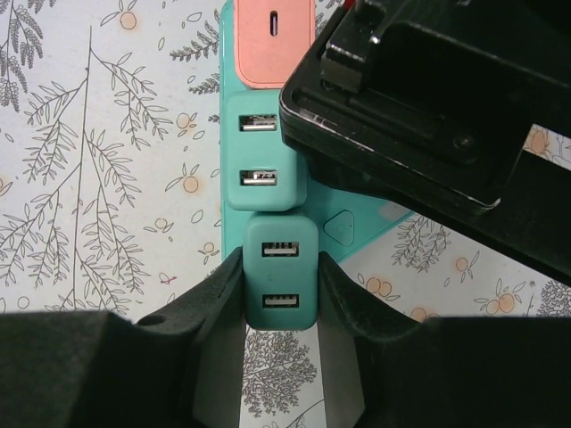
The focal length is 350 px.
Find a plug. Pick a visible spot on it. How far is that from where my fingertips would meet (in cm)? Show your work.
Where the fingertips would meet: pixel (283, 257), depth ≈ 14.9 cm
Plug: pixel (279, 278), depth ≈ 12.1 cm
Ahead = object depth - fingertip depth = 12.1 - 14.9 = -2.8 cm
Right of the fingertips ≈ -0.1 cm
Down from the fingertips ≈ 0.4 cm
Straight-line distance = √(ahead² + right² + down²) = √((-2.8)² + (-0.1)² + 0.4²) = 2.8 cm
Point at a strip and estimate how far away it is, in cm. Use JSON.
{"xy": [343, 227], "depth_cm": 16.0}
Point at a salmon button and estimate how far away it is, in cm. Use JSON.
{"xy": [273, 32], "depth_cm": 11.7}
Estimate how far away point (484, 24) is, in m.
0.060
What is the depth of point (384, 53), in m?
0.069
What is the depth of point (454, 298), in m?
0.219
